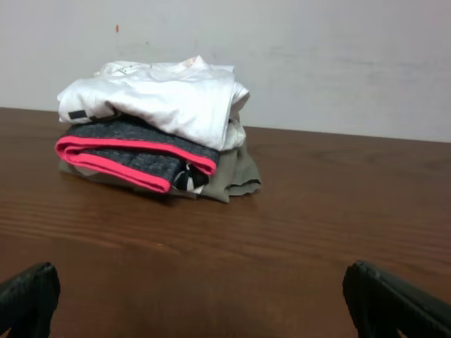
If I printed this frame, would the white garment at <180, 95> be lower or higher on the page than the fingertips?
higher

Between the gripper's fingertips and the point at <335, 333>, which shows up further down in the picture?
the point at <335, 333>

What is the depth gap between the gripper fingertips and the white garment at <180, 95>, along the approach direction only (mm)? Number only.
274

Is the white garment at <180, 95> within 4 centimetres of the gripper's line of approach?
yep

